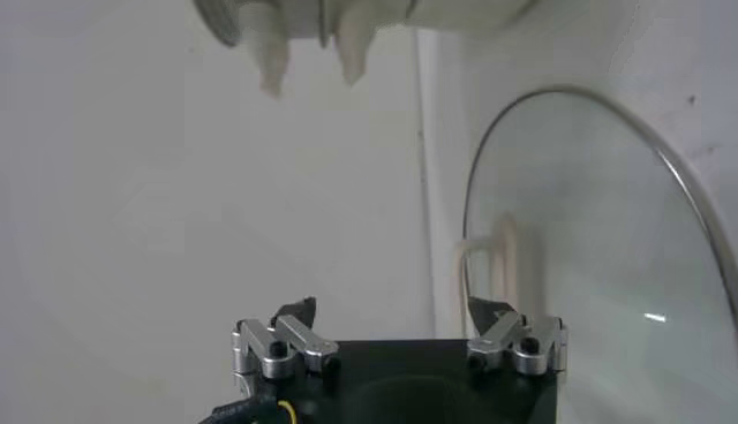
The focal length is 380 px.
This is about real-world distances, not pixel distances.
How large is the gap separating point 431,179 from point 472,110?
166mm

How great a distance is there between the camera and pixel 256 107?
545 mm

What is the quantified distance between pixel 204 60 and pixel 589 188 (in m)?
0.52

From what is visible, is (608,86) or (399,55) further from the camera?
(399,55)

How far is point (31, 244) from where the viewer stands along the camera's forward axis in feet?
1.74

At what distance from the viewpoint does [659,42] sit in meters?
0.17

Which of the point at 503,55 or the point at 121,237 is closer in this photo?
the point at 503,55

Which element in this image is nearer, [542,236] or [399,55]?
[542,236]

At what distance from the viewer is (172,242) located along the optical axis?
54.8 cm

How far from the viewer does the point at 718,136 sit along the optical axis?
6.00 inches

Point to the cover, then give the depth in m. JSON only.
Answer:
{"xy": [600, 255], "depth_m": 0.222}

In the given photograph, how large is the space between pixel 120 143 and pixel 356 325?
433 millimetres

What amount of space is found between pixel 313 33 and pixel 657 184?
22.8 centimetres

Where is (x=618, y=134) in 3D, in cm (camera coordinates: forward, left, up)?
(20.0, -13.1, 4.3)

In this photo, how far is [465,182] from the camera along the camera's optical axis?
421mm

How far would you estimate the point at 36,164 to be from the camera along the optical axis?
0.52 meters

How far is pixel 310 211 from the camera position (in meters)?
0.57

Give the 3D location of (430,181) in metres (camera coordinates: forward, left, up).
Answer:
(0.550, -0.084, 0.050)
